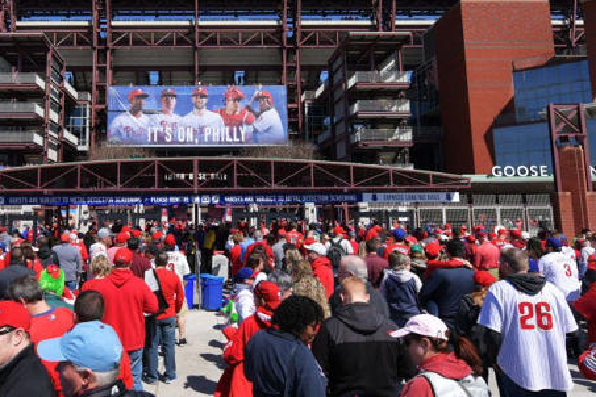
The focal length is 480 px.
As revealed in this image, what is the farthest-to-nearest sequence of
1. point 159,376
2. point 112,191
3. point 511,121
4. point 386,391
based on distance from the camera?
point 511,121, point 112,191, point 159,376, point 386,391

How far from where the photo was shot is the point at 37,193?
66.2ft

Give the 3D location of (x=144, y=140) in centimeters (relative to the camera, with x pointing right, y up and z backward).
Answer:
(-1689, 640, -5049)

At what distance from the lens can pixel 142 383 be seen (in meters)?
7.30

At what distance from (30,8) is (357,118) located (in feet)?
138

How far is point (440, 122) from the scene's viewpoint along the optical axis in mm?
57004

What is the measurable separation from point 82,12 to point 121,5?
5.23 metres

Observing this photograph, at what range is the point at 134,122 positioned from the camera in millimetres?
50652

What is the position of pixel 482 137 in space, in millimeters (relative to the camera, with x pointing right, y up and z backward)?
(17334, 6101, -49584)

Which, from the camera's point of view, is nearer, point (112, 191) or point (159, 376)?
point (159, 376)

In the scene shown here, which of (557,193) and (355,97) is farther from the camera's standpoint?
(355,97)

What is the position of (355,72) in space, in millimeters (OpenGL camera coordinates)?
(5844, 13228, -50984)

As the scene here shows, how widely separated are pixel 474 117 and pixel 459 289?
1822 inches

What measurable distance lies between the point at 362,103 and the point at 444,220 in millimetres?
29860

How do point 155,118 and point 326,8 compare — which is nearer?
point 155,118

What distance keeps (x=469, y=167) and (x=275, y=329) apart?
49.7 metres

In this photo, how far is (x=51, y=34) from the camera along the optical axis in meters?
52.7

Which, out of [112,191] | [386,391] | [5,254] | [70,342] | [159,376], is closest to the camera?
[70,342]

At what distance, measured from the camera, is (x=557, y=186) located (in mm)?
22223

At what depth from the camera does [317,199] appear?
22444 mm

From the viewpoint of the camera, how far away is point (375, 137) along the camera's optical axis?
4997cm

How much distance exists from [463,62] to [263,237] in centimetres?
4277

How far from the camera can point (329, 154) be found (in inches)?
2289
